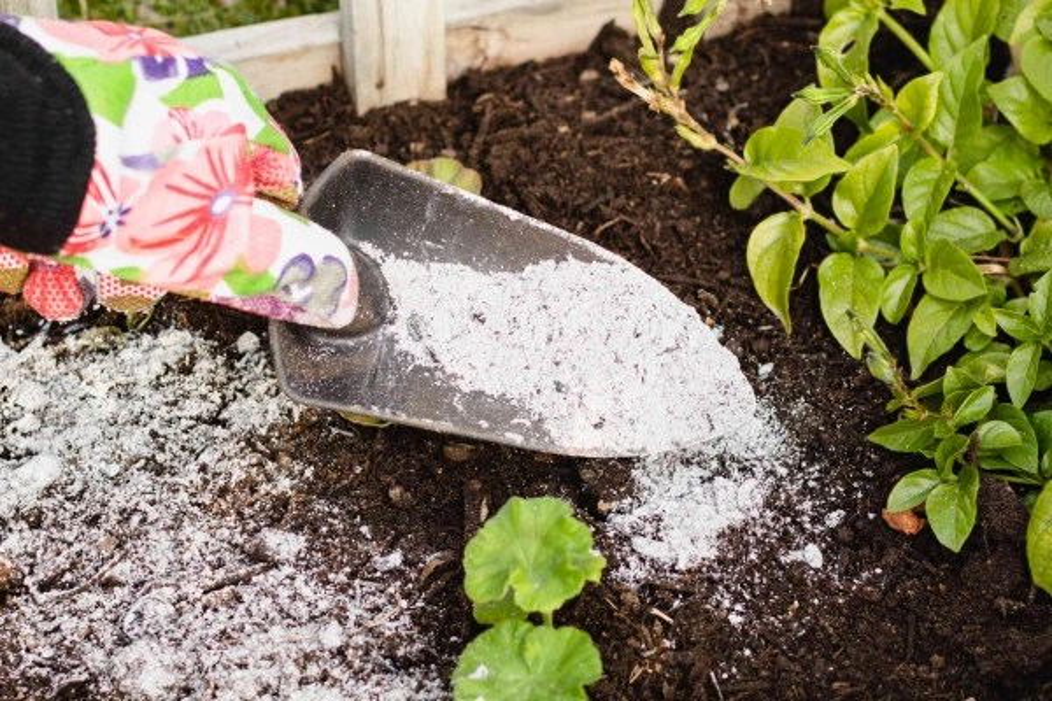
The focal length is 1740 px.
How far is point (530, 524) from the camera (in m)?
0.500
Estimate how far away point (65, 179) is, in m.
0.442
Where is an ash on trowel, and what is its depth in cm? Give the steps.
Position in the image: (574, 351)
Edges: (391, 295), (753, 407)
Size in the image = √((753 − 391)² + (407 − 295)²) = 379 px
Real size ≈ 12.2 cm
Distance from the camera = focal length × real size ÷ size in the image = 1740 × 12.2 ÷ 379 = 56.0 cm
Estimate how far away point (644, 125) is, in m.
0.651
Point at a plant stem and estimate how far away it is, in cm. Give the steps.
Position in the image: (737, 158)
Edges: (667, 100), (842, 235)
Size in the image = √((842 − 667)² + (235 − 100)²) = 221 px
Real size ≈ 7.3 cm
Distance from the camera = focal length × real size ÷ size in the image = 1740 × 7.3 ÷ 221 = 57.5 cm
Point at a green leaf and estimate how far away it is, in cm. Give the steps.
Position in the image: (532, 556)
Edges: (465, 566), (591, 545)
Size in the image = √((591 − 465)² + (566 − 545)²) = 128 px
Real size ≈ 3.7 cm
Distance from the camera = focal length × real size ÷ size in the image = 1740 × 3.7 ÷ 128 = 50.3 cm
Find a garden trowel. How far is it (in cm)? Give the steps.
Position in the image: (372, 337)
Edges: (372, 155), (460, 435)
Size in the image = √((460 − 372)² + (435 − 155)²) = 294 px
Real size ≈ 9.5 cm
Distance from the camera = focal length × real size ÷ size in the image = 1740 × 9.5 ÷ 294 = 56.2 cm
